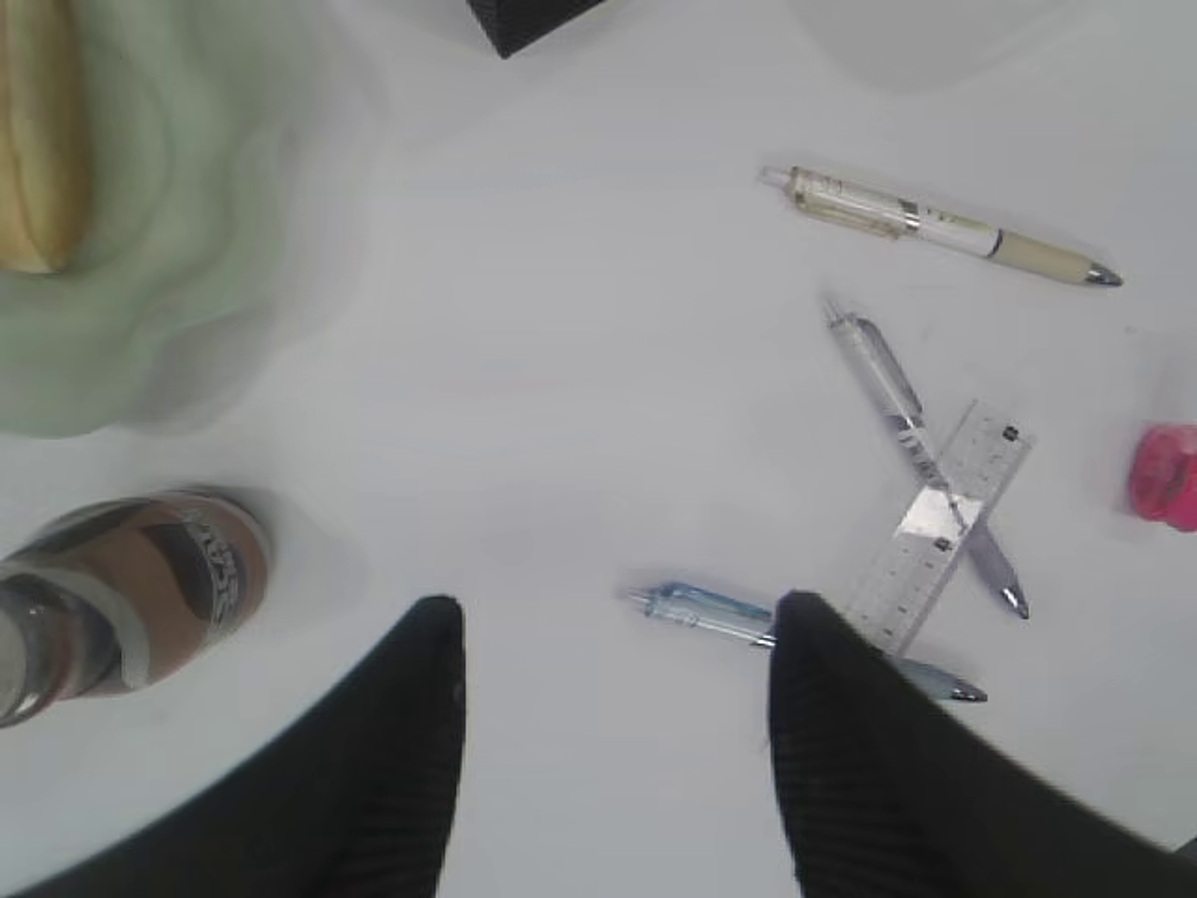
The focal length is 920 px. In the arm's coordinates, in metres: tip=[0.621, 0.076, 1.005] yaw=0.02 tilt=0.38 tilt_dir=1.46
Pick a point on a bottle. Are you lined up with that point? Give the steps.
Bottle: at (126, 588)
Spot straight below the gripper: (576, 506)
Gap right in the image ≈ -0.121 m
Gap up in the image ≈ -0.012 m
Image right, in the arm's axes = (cos(yaw), sin(yaw)) = (cos(0.02), sin(0.02)) = (1.000, 0.020)
Image up, in the arm's axes = (-sin(yaw), cos(yaw)) = (-0.020, 1.000)
Move = gap right × image right + gap up × image up = -0.121 × (1.000, 0.020) + (-0.012) × (-0.020, 1.000) = (-0.121, -0.014) m
Target = tip + move = (0.621, 0.076) + (-0.121, -0.014) = (0.500, 0.062) m
Distance to move = √((-0.121)² + (-0.014)²) = 0.122 m
Lined up (within 0.02 m)? 0.122 ≥ 0.02, so no
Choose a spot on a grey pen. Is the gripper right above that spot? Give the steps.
Grey pen: at (857, 335)
Spot straight below the gripper: (576, 506)
Gap right in the image ≈ 0.106 m
Gap up in the image ≈ 0.067 m
Image right, in the arm's axes = (cos(yaw), sin(yaw)) = (cos(0.02), sin(0.02)) = (1.000, 0.020)
Image up, in the arm's axes = (-sin(yaw), cos(yaw)) = (-0.020, 1.000)
Move = gap right × image right + gap up × image up = 0.106 × (1.000, 0.020) + 0.067 × (-0.020, 1.000) = (0.105, 0.069) m
Target = tip + move = (0.621, 0.076) + (0.105, 0.069) = (0.726, 0.145) m
Distance to move = √(0.105² + 0.069²) = 0.126 m
Lined up (within 0.02 m)? 0.126 ≥ 0.02, so no
